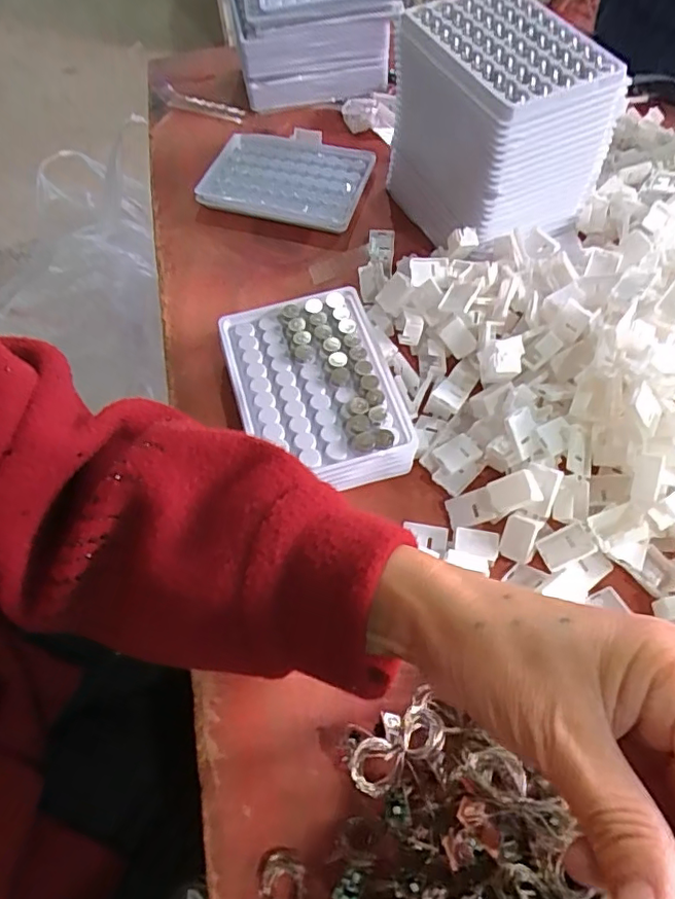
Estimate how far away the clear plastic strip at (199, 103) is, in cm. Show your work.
Opposite edges: (152, 90), (243, 121)
Actual size ≈ 9.1 cm
Size in pixels = √((243 - 152)² + (121 - 90)²) = 96 px
Focal length ≈ 580 px
Depth = focal length · actual size / size in pixels = 580 · 9.1 / 96 = 55.0 cm
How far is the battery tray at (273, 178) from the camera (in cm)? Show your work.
Opposite edges: (208, 166), (360, 198)
Actual size ≈ 13.1 cm
Size in pixels = √((360 - 208)² + (198 - 166)²) = 155 px
Depth = focal length · actual size / size in pixels = 580 · 13.1 / 155 = 49.0 cm
